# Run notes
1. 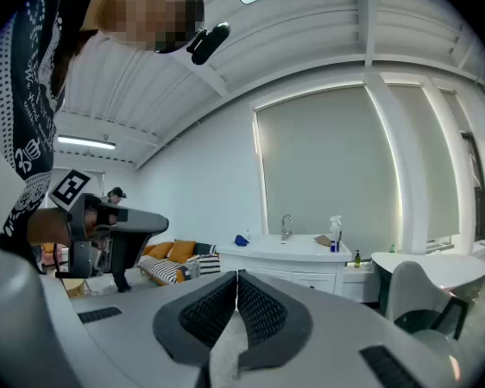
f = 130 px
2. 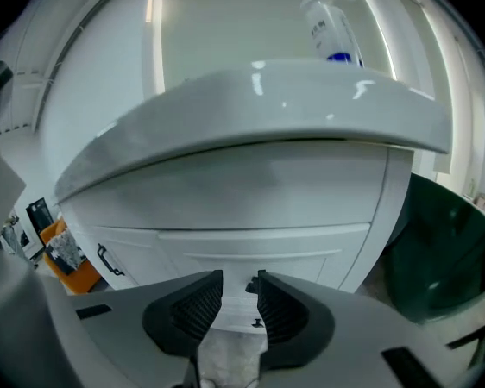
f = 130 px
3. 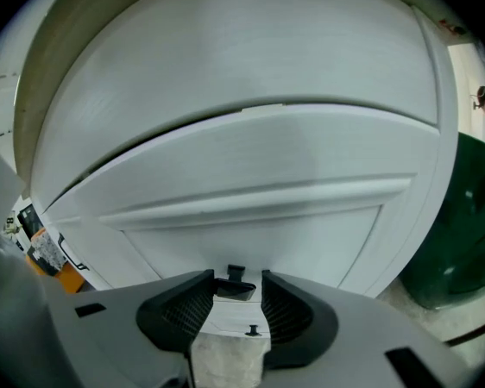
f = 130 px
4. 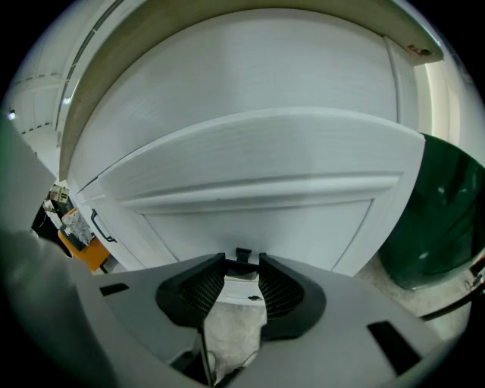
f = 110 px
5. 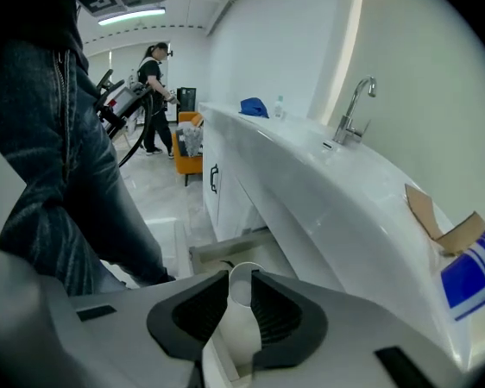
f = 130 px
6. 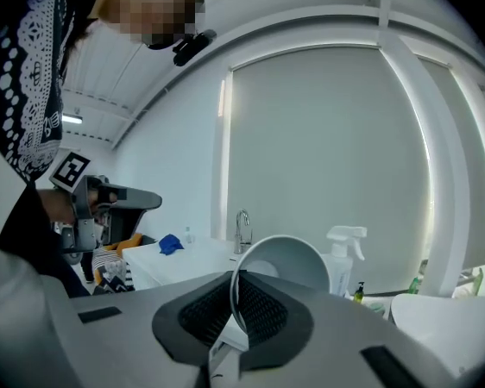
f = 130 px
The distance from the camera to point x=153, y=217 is 1.28 meters.
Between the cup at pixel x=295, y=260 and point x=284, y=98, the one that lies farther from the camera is point x=284, y=98.
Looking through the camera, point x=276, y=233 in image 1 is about 1.48 meters away.
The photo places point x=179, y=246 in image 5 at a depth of 0.18 meters.
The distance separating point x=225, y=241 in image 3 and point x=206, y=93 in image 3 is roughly 0.08 meters.
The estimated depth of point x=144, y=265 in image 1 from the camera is 1.54 meters.
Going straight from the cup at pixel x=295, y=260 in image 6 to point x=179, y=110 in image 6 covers 1.71 meters.
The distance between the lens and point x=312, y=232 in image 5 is 0.09 meters.
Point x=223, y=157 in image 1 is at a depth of 1.79 meters.
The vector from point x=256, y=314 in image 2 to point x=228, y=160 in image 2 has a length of 0.36 meters.
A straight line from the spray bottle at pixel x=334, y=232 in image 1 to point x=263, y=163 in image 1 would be 1.19 meters long.
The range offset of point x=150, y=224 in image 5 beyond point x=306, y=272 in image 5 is 0.73 meters.
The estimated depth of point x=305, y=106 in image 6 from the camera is 0.81 meters.
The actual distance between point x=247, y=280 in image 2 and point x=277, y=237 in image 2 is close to 0.11 meters.
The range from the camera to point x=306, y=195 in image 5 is 0.10 meters.
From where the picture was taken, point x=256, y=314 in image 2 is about 0.25 meters away.
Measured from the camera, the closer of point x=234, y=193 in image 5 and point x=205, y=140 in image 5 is point x=234, y=193 in image 5.
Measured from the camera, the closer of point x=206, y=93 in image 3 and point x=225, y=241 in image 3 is point x=206, y=93 in image 3.
